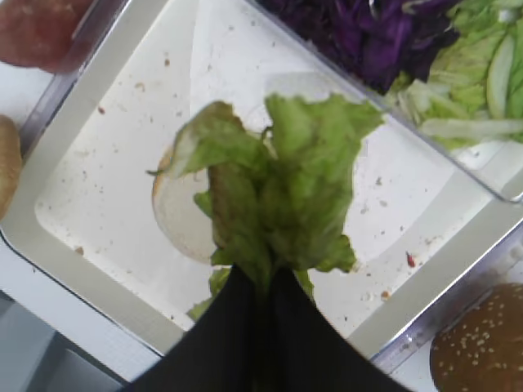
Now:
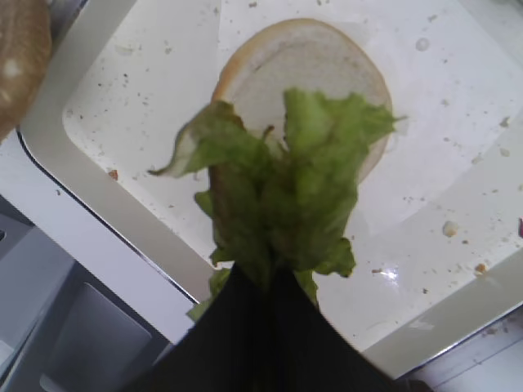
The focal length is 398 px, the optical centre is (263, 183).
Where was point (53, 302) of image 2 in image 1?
[37, 371]
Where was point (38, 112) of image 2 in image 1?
[14, 209]
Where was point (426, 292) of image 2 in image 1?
[347, 320]
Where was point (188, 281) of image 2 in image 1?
[149, 335]
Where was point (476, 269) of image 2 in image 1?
[382, 295]
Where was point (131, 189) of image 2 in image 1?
[96, 262]
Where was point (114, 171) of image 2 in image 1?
[80, 248]
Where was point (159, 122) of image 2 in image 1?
[114, 205]
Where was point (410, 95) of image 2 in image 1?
hidden
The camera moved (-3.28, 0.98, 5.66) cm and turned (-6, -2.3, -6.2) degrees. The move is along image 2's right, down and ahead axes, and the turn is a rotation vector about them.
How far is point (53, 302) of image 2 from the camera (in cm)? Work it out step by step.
Match in image 1: (37, 371)
Lens distortion: small
Without the rotation = (37, 371) rotated by (6, 2.3, 6.2) degrees = (50, 296)
Disparity in y = 296 − 302 = -6 px, too small to triangulate
Depth ≈ 42.1 cm
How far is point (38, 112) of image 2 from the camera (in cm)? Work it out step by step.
Match in image 1: (14, 209)
Lens distortion: small
Without the rotation = (14, 209) rotated by (6, 2.3, 6.2) degrees = (36, 142)
Disparity in y = 142 − 112 = 30 px
Pixels from centre = 142 − 183 = -41 px
Depth = (focal length × move down − pixels from centre × move ahead) ÷ disparity = (398 × 0.98 − (-41) × 5.66) ÷ 30 = (390.04 − (-232.06)) ÷ 30 = 622.1 ÷ 30 = 20.7 cm
